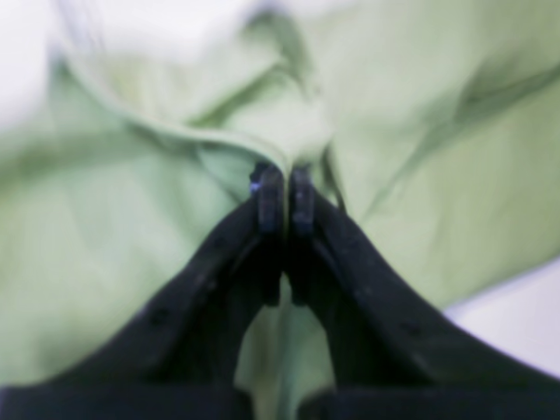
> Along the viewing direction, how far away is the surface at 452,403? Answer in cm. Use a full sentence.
Looking through the camera, the surface at 452,403 is about 3.8 centimetres away.
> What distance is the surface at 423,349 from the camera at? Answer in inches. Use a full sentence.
The z-distance from the camera to the surface at 423,349 is 2.1 inches.
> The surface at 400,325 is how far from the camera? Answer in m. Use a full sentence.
Looking through the camera, the surface at 400,325 is about 0.057 metres away.
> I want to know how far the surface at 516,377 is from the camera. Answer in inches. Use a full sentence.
The surface at 516,377 lies at roughly 1.9 inches from the camera.
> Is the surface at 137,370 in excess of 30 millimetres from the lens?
Yes
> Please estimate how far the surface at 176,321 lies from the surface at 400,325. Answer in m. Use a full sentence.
The direct distance between the surface at 176,321 and the surface at 400,325 works out to 0.042 metres.
